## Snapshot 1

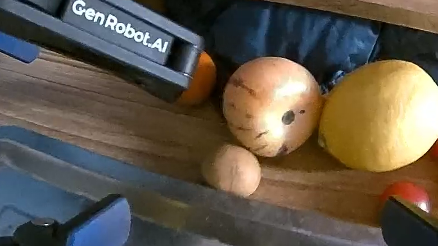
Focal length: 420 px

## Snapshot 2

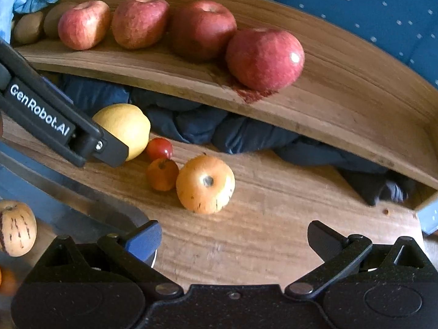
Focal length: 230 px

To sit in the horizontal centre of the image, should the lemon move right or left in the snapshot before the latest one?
Left
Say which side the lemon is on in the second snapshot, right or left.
Left
